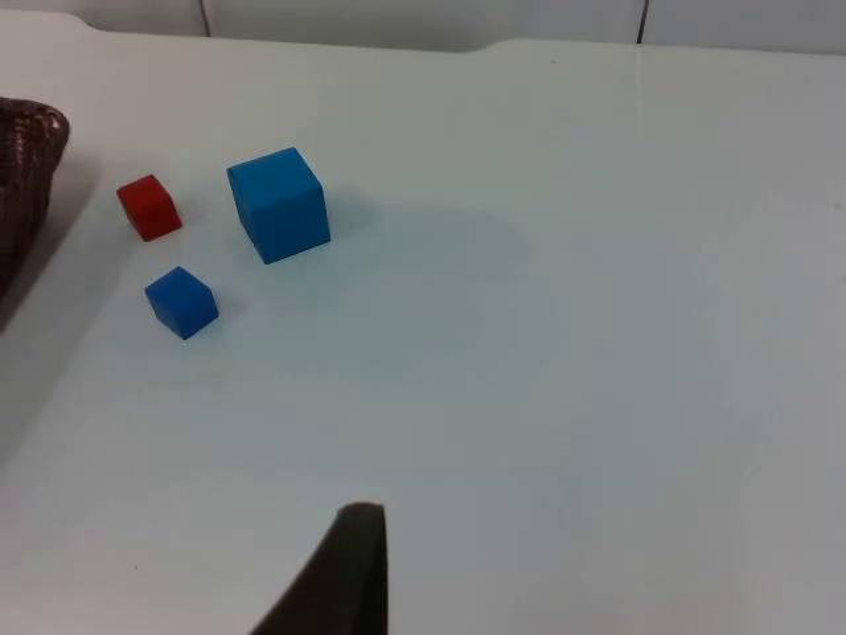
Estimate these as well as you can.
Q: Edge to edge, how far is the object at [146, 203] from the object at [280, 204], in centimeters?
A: 5 centimetres
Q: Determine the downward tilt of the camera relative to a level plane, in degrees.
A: 48 deg
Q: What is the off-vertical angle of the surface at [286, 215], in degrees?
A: 4 deg
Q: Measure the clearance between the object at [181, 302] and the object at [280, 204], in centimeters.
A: 5 centimetres
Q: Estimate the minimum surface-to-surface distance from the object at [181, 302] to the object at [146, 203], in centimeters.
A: 7 centimetres
